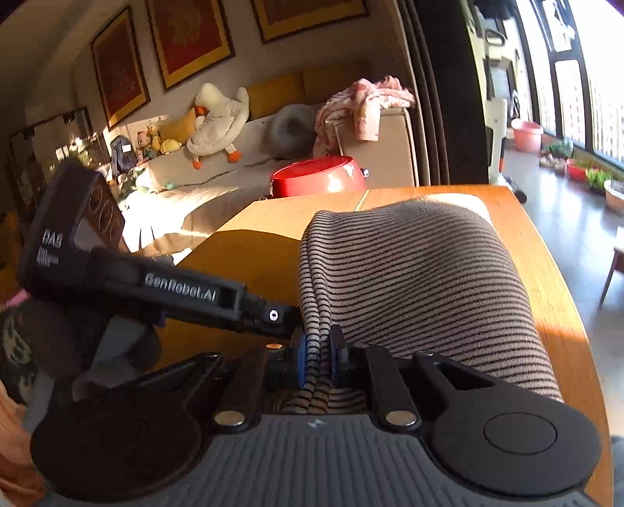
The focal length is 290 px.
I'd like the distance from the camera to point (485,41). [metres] 1.08 m.
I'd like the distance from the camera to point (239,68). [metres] 1.54 m.
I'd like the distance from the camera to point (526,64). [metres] 2.26 m.
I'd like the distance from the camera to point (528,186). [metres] 1.66 m.
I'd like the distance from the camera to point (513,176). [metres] 1.86 m.
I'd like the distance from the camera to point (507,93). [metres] 2.61 m.
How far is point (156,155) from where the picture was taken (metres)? 1.94 m.
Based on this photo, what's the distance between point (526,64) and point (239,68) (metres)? 3.47 m.
